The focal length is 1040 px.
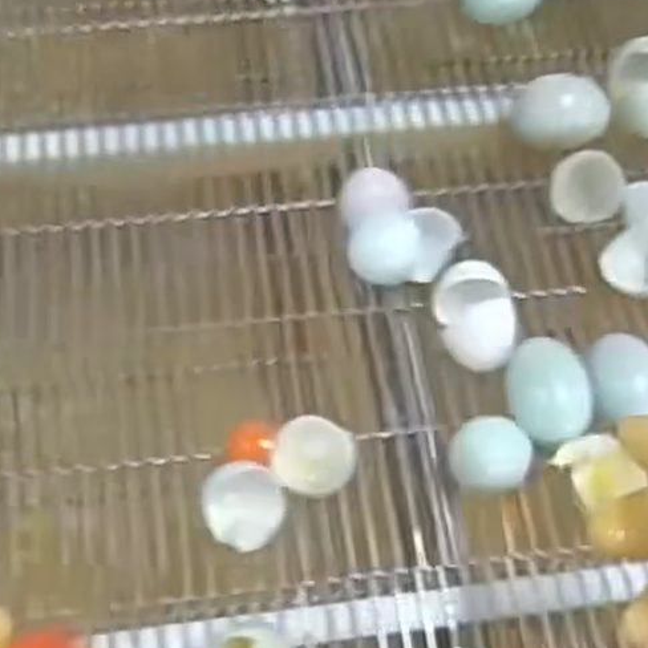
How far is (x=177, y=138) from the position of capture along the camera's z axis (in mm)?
693

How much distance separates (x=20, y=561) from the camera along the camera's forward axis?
68.3cm

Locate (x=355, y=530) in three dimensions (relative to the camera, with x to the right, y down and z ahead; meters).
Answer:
(0.017, 0.114, 0.560)

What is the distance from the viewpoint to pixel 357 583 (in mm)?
539

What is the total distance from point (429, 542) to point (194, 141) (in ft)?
1.004

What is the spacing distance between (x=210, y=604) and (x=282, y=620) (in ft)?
0.127

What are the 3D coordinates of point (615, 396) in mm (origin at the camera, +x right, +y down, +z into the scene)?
(163, 42, 580)

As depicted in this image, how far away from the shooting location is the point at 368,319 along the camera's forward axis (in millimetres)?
635

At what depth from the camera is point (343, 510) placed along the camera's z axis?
56.3 centimetres

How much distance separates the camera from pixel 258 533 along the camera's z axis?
537 mm

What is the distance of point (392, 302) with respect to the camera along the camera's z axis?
0.653 m

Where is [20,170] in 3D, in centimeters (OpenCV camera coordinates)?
(-19.5, -9.6, 67.9)

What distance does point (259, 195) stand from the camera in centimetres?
84.0

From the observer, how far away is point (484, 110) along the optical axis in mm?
715
